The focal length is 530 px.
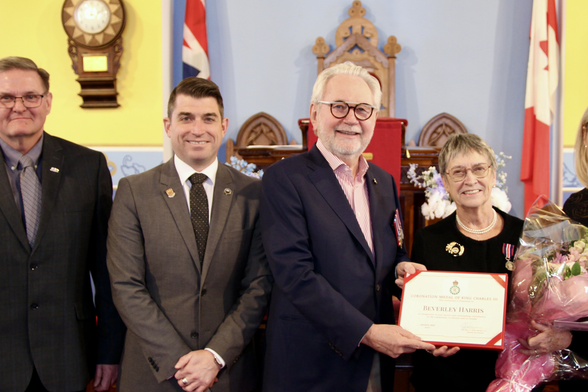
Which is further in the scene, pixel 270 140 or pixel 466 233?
pixel 270 140

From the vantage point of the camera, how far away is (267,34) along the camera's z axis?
454 centimetres

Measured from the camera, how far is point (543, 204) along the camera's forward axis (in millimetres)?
3621

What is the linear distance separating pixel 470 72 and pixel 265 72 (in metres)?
1.73

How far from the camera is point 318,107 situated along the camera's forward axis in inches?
65.2

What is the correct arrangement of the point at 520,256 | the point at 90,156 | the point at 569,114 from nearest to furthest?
the point at 520,256, the point at 90,156, the point at 569,114

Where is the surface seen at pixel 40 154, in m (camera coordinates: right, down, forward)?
(-0.84, -0.14, 1.80)

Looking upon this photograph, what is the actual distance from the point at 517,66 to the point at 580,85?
519 millimetres

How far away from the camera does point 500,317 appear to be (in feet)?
4.71

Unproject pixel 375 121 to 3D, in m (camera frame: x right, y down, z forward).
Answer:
(0.31, -0.28, 2.02)

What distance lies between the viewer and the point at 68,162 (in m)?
1.82

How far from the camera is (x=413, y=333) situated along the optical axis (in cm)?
148

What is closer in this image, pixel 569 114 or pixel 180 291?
pixel 180 291

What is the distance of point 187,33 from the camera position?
439 centimetres

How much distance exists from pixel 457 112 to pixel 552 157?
864 millimetres

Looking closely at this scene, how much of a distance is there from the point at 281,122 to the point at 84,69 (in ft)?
5.63

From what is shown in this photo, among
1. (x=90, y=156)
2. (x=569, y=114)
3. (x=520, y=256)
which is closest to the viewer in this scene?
(x=520, y=256)

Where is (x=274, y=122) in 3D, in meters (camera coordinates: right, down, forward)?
(-0.16, -0.62, 4.53)

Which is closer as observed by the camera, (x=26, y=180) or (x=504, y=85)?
(x=26, y=180)

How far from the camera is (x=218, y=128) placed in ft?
5.73

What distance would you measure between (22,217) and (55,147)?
26 cm

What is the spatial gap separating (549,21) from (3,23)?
4551 millimetres

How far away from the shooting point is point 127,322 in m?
1.65
